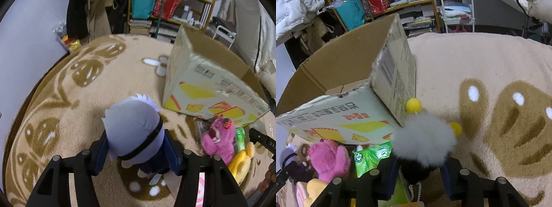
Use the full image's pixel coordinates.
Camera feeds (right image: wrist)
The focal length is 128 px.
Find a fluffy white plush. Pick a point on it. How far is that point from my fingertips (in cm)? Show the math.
Where the fingertips would meet: pixel (420, 150), depth: about 12.9 cm
Fluffy white plush: pixel (423, 141), depth: about 9.1 cm
Ahead = object depth - fingertip depth = 9.1 - 12.9 = -3.8 cm
Right of the fingertips: about 0.2 cm
Down from the fingertips: about -1.8 cm
Distance = sqrt(ahead^2 + right^2 + down^2) = sqrt((-3.8)^2 + 0.2^2 + (-1.8)^2) = 4.2 cm
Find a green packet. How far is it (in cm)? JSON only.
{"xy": [370, 158], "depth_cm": 13.3}
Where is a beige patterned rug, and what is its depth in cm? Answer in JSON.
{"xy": [502, 81], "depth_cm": 17.2}
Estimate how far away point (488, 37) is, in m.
0.249
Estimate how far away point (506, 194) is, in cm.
4.8
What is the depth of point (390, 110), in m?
0.094
